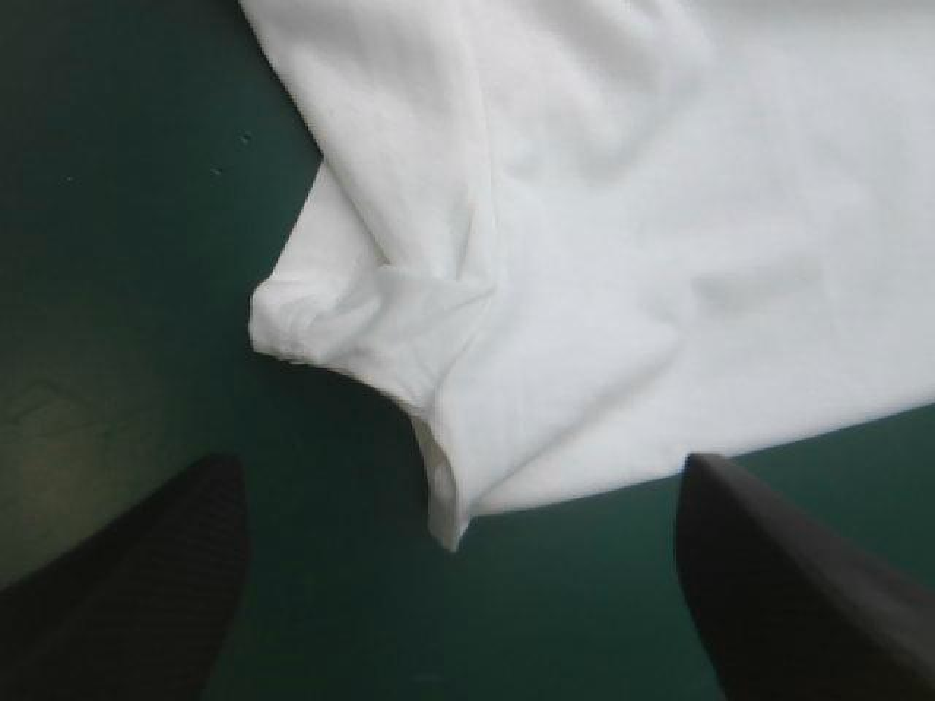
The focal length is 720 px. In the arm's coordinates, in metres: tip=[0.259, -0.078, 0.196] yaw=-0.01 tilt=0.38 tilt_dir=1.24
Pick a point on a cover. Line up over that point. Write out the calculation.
Cover: pixel (395, 329)
Where the gripper would land: (431, 430)
Gap right in the image ≈ -0.009 m
Gap up in the image ≈ 0.028 m
Image right, in the arm's axes = (cos(yaw), sin(yaw)) = (cos(-0.01), sin(-0.01)) = (1.000, -0.010)
Image up, in the arm's axes = (-sin(yaw), cos(yaw)) = (0.010, 1.000)
Move = gap right × image right + gap up × image up = -0.009 × (1.000, -0.010) + 0.028 × (0.010, 1.000) = (-0.009, 0.028) m
New position = tip + move = (0.259, -0.078) + (-0.009, 0.028) = (0.250, -0.050) m
Distance to move = √((-0.009)² + 0.028²) = 0.029 m
Lined up to begin with (within 0.02 m)? 0.029 ≥ 0.02, so no
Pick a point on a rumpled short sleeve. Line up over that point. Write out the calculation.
Rumpled short sleeve: pixel (367, 313)
Where the gripper would land: (431, 430)
Gap right in the image ≈ -0.016 m
Gap up in the image ≈ 0.033 m
Image right, in the arm's axes = (cos(yaw), sin(yaw)) = (cos(-0.01), sin(-0.01)) = (1.000, -0.010)
Image up, in the arm's axes = (-sin(yaw), cos(yaw)) = (0.010, 1.000)
Move = gap right × image right + gap up × image up = -0.016 × (1.000, -0.010) + 0.033 × (0.010, 1.000) = (-0.016, 0.033) m
New position = tip + move = (0.259, -0.078) + (-0.016, 0.033) = (0.243, -0.045) m
Distance to move = √((-0.016)² + 0.033²) = 0.037 m
Lined up to begin with (within 0.02 m)? 0.037 ≥ 0.02, so no
